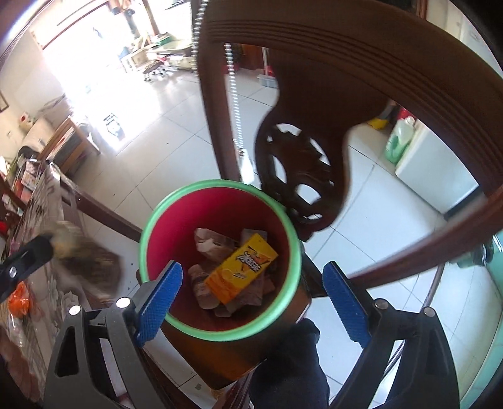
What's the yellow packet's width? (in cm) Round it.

6 centimetres

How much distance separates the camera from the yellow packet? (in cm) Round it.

34 centimetres

